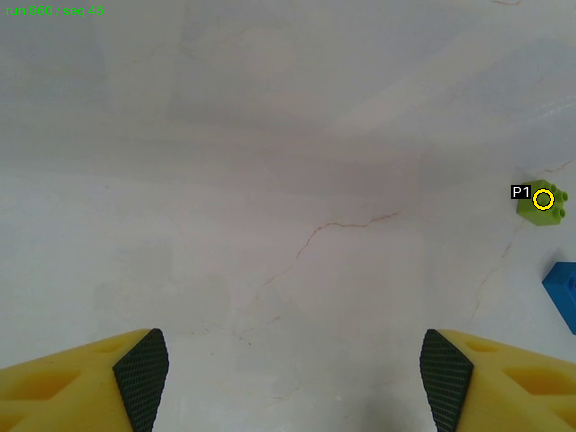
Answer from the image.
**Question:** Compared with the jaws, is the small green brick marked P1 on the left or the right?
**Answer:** Right

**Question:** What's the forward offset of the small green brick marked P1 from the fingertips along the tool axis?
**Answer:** 21.6 cm

